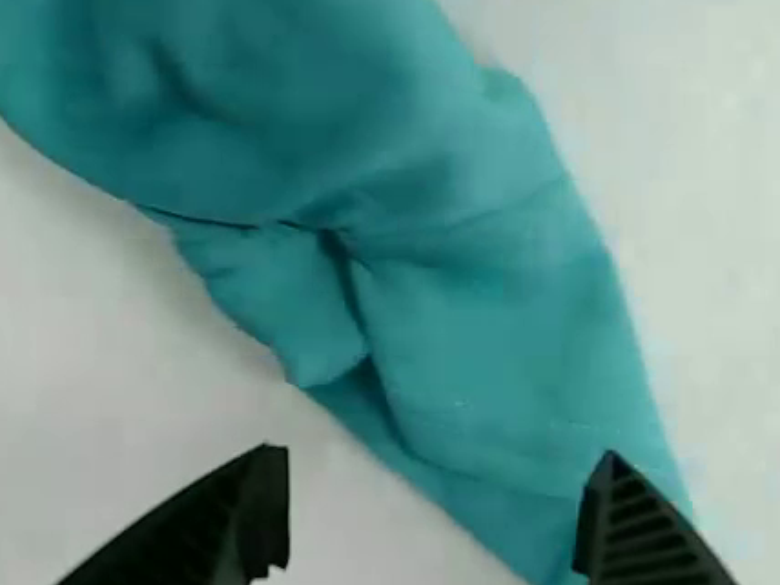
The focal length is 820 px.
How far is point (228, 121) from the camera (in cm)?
17.5
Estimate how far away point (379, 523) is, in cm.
20.6
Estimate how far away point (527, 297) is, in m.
0.18
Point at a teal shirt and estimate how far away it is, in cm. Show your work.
Position in the image: (347, 228)
Opposite edges: (209, 292), (449, 28)
Size in pixels = √((449 − 209)² + (292 − 28)²) = 357 px
Actual size ≈ 7.7 cm
Depth = focal length × actual size / size in pixels = 820 × 7.7 / 357 = 17.7 cm
